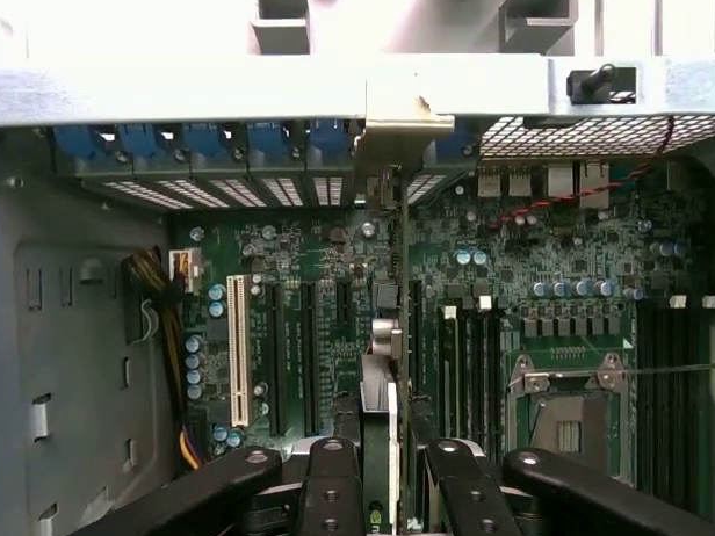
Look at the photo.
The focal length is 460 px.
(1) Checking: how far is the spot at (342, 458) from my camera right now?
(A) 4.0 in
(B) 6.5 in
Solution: A
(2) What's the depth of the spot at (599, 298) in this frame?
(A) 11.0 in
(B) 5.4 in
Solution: A
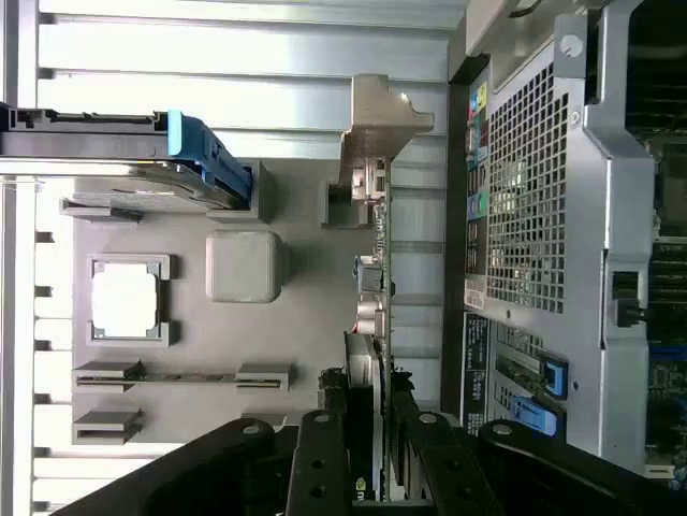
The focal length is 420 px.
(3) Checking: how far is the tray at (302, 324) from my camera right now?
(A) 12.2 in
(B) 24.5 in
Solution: A
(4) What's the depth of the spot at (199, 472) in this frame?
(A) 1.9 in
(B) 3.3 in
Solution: B
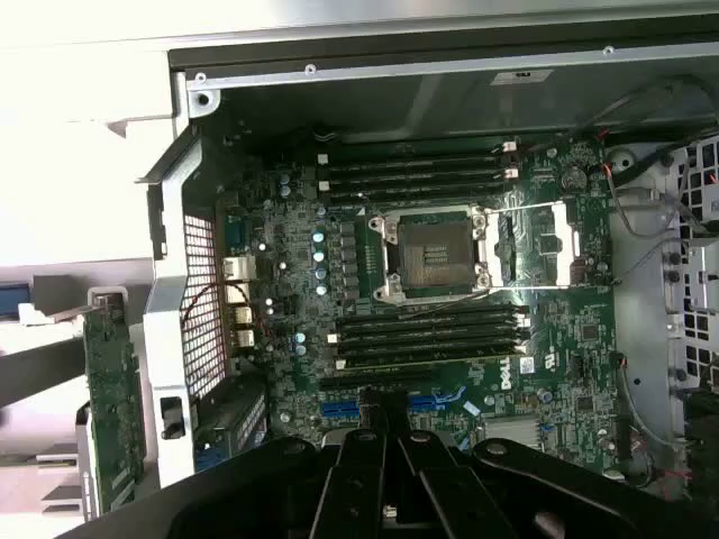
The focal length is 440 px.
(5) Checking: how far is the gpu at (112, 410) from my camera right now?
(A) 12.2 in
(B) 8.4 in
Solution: A
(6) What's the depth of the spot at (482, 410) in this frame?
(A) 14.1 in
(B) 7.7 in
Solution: A
